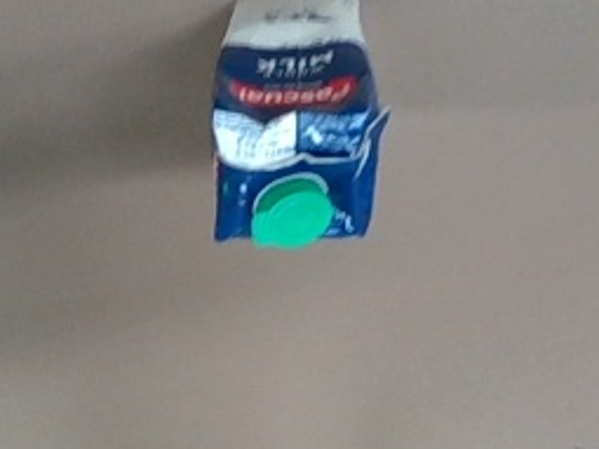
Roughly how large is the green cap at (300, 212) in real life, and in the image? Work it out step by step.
Actual size: about 3.2 cm
Opposite edges: (254, 212), (332, 212)
Size in the image = 332 - 254 = 78 px
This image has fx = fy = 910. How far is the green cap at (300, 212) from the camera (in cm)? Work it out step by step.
Distance = focal length * actual size / size in the image = 910 * 3.2 / 78 = 37.3 cm
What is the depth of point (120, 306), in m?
0.613
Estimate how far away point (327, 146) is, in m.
0.370
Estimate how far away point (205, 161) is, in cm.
58.1
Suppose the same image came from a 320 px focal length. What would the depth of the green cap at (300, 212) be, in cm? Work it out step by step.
Distance = focal length * actual size / size in the image = 320 * 3.2 / 78 = 13.1 cm
